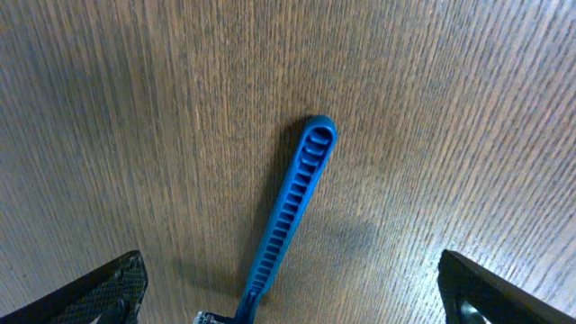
> tcp to the blue toothbrush along the approach axis, how far
(in meters)
0.02 m
> What planar move lines the claw up with the blue toothbrush, no forward motion in meters?
0.01 m right and 0.04 m up
